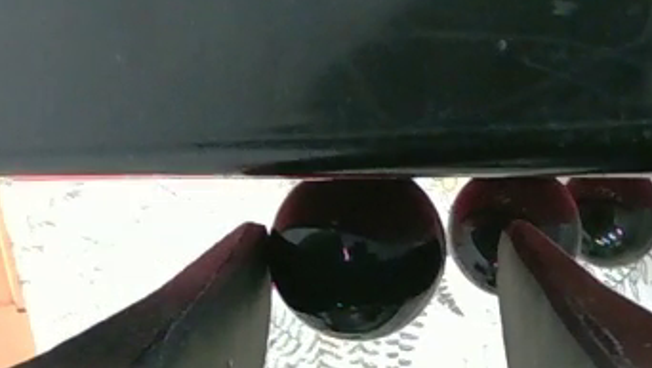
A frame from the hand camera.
depth of the spot at [4, 12]
In inches, please. Just the number.
=> 6
What distance separates the spot at [269, 16] from the camera? In inches, please. Just the number.
=> 4
Work out how far the spot at [155, 134] is from the camera's viewpoint. In inches, please. Just the number.
=> 5
How far into the scene is the spot at [258, 121], counting from the camera? In inches, please. Just the number.
=> 4
How far from the camera would you say the spot at [203, 42] is? In inches, please. Just the number.
=> 5
I need to know: is the spot at [336, 365] nearer the camera than the spot at [296, 44] is? Yes or no?
=> No.
Find the distance between the spot at [258, 121] and the spot at [336, 365]. In inches, please. Just the number.
=> 10
